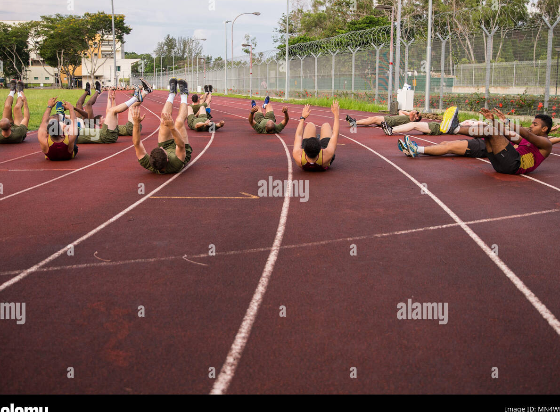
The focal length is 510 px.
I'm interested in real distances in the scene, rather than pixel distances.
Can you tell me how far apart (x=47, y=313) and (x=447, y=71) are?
19.9 m

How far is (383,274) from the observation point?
4601 millimetres

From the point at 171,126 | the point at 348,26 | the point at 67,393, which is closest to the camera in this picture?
the point at 67,393

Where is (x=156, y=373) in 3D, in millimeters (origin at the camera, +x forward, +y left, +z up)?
(3087, 749, -1016)

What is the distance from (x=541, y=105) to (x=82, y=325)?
15389 mm

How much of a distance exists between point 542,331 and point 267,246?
2705 mm

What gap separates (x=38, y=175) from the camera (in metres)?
9.14

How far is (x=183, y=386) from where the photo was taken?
2.97m

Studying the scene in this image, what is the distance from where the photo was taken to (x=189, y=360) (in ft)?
10.6

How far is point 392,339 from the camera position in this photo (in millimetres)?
3478

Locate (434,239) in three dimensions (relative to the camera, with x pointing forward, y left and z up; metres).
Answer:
(5.56, -1.70, -0.36)

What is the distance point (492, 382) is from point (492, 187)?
5527mm

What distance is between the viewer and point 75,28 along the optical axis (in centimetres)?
6717

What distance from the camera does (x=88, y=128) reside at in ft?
43.2

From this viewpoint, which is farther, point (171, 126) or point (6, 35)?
point (6, 35)

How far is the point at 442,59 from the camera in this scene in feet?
67.5

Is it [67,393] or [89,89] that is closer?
[67,393]

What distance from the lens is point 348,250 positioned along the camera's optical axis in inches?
205

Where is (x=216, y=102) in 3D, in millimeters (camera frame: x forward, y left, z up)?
(37330, 4674, 7606)

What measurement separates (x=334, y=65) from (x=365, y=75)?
12.5 feet

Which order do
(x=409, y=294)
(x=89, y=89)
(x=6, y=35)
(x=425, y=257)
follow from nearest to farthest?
(x=409, y=294)
(x=425, y=257)
(x=89, y=89)
(x=6, y=35)

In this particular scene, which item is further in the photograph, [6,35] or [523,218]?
[6,35]
